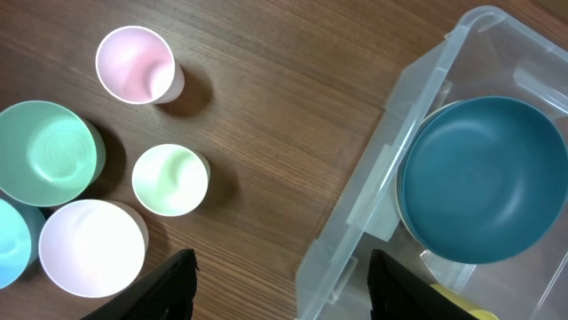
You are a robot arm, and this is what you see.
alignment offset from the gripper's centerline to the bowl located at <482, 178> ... Right by 268 mm / down by 119 mm.
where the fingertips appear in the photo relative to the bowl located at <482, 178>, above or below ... Below.
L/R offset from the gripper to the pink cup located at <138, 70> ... Left by 185 mm.
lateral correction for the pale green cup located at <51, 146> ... Left.
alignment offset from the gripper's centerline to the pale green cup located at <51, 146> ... Left by 300 mm / down by 73 mm.
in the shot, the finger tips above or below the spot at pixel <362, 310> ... Above.
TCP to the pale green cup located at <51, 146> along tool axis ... 267 mm.
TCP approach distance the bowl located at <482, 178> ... 267 mm.
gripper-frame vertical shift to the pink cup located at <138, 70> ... Up by 15 mm.
